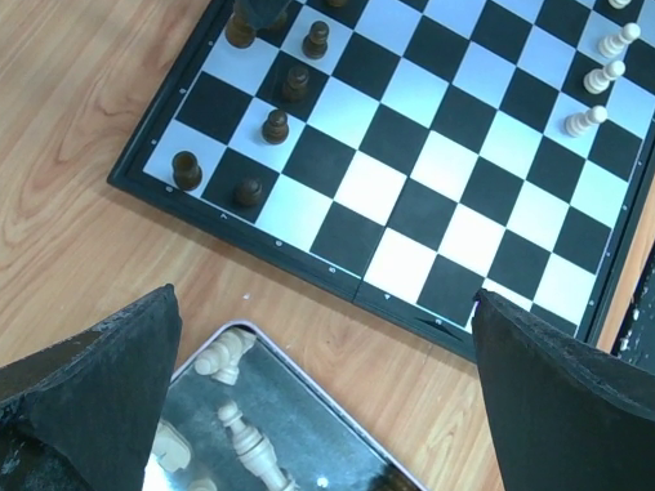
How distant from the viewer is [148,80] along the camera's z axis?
1.146ft

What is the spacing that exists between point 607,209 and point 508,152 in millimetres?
80

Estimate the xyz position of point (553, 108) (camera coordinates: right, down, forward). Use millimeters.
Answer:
(154, -93, 376)

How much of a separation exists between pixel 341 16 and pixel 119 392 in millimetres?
309

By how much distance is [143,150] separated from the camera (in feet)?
1.06

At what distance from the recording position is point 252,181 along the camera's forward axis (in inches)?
12.56

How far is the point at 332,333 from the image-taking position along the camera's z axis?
0.35 metres

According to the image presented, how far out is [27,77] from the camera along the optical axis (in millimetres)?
336

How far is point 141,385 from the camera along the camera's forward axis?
11.8 cm

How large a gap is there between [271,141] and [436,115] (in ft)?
0.36

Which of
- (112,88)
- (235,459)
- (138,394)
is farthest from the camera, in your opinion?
(112,88)

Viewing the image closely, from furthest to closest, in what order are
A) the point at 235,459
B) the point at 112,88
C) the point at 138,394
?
1. the point at 112,88
2. the point at 235,459
3. the point at 138,394

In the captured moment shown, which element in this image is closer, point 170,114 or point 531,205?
point 170,114

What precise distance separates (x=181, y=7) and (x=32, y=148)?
0.13 meters

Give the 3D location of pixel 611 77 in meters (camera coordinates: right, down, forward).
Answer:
(0.188, -0.111, 0.363)

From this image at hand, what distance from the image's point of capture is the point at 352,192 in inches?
13.48

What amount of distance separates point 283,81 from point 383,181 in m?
0.09

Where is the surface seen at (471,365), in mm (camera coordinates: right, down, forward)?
(94, 78, 364)

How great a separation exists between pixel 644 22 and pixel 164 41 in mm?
341

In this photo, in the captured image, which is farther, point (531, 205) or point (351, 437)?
point (531, 205)

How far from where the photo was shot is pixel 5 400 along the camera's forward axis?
7.6 centimetres

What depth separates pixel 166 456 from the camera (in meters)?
0.30

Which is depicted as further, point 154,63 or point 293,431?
point 154,63
